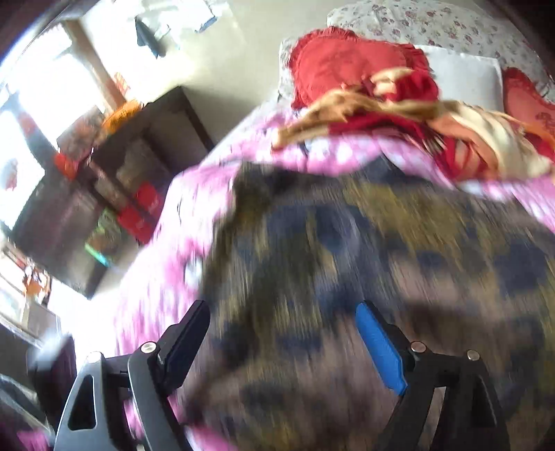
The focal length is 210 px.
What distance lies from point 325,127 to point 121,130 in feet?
4.50

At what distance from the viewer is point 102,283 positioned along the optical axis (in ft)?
4.28

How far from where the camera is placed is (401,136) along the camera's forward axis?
0.658ft

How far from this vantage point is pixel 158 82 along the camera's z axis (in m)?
1.02

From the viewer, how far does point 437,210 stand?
0.469 ft

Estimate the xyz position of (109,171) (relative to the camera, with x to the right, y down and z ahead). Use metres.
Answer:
(-1.022, -0.450, 0.917)

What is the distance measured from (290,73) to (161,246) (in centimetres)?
74.5

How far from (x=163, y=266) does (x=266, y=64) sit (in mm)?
1177

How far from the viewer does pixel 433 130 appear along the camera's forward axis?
0.18m

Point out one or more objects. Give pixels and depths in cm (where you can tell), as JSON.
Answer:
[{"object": "garment", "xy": [347, 264]}, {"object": "floral pillow", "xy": [434, 20]}, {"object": "dark cabinet", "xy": [114, 180], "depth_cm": 96.6}, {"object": "bright window", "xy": [27, 103]}]

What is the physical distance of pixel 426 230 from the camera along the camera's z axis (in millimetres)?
140

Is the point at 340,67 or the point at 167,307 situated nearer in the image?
the point at 167,307

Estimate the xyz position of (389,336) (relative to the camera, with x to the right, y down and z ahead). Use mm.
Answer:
(46, 38, 76)

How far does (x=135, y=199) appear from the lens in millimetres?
1114

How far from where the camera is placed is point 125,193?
1047 millimetres

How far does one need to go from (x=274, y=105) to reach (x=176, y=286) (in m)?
0.68

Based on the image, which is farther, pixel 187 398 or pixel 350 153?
pixel 350 153
